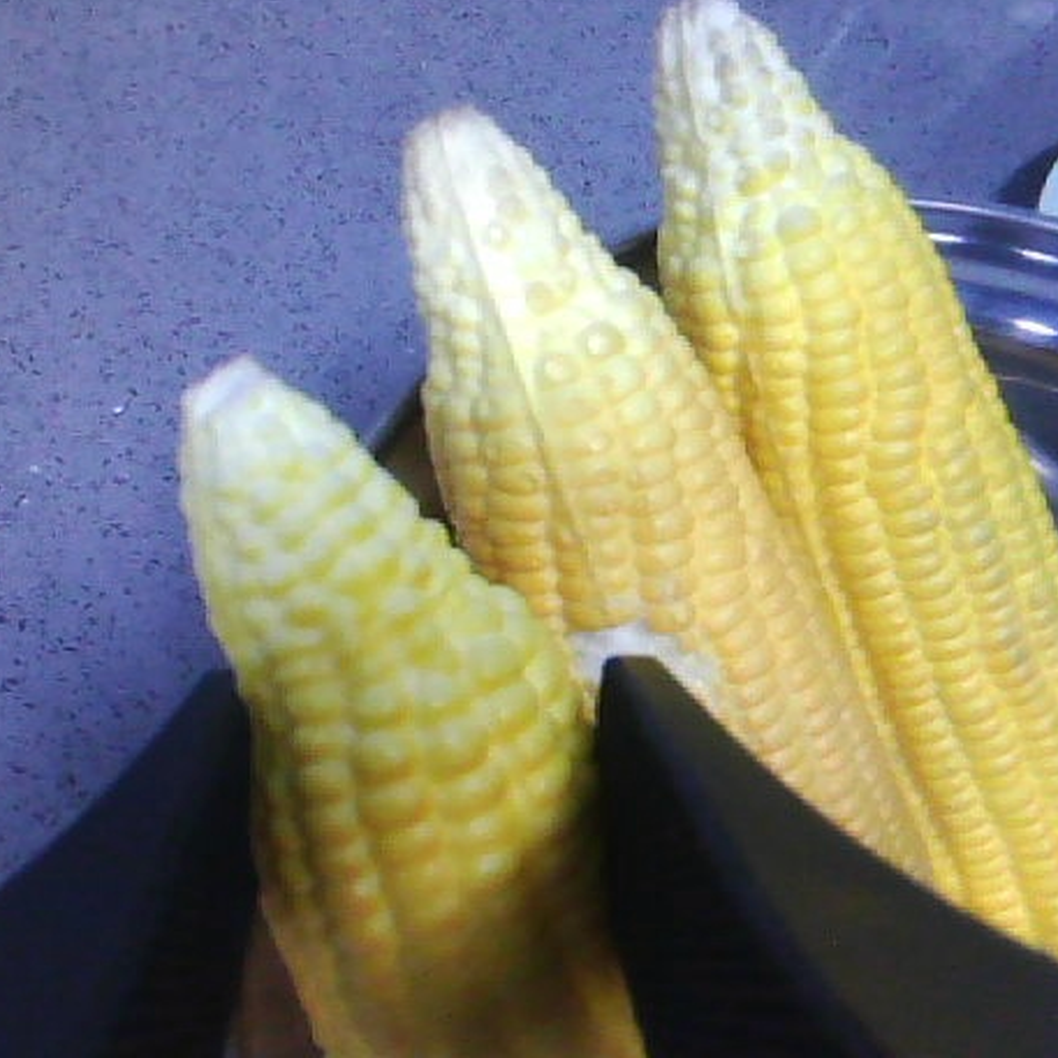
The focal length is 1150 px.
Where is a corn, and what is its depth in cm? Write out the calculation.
Position in the image: (422, 785)
Opposite edges: (254, 744), (574, 680)
Apparent span = sqrt((574 - 254)^2 + (744 - 680)^2) = 326 px
Physical span ≈ 3.2 cm
Distance = focal length * physical span / apparent span = 1150 * 3.2 / 326 = 11.3 cm
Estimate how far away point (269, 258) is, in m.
0.356
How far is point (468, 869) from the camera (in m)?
0.108
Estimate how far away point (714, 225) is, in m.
0.161
